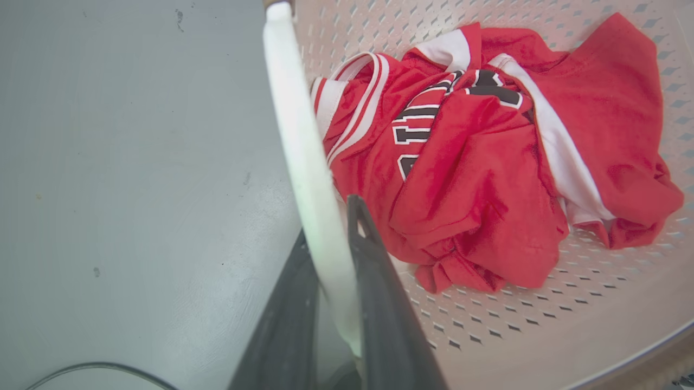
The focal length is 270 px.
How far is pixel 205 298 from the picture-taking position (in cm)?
28.1

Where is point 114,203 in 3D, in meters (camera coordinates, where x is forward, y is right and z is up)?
(0.279, -0.250, -0.019)

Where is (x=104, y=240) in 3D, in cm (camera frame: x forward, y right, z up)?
(27.8, -26.1, -6.0)

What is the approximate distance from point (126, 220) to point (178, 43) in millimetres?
199

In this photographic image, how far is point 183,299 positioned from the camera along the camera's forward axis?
280 millimetres

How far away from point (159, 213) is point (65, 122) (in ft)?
0.48

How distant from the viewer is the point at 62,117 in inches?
10.88

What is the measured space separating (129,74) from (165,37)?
5.7cm

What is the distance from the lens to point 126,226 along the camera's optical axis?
0.917ft

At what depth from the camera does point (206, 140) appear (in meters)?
0.28

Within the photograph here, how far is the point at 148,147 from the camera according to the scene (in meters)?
0.28

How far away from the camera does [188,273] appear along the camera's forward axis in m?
0.28

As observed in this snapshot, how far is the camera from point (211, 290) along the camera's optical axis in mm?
282

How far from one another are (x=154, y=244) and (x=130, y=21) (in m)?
0.25
